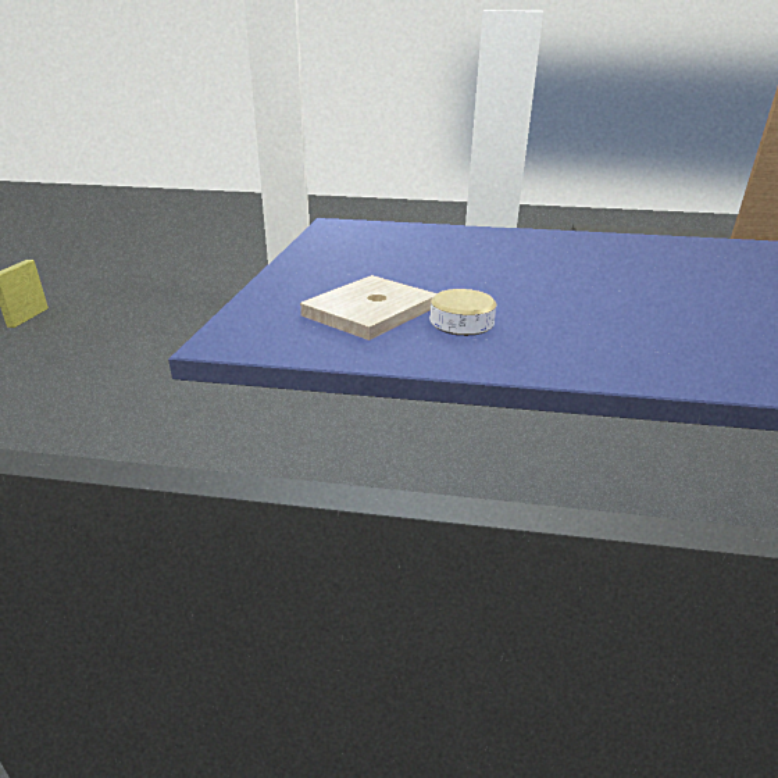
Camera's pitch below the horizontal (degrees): 30
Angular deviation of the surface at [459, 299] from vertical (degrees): 90
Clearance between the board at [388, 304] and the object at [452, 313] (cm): 2
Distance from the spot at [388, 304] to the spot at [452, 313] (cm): 10
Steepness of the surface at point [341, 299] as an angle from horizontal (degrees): 0
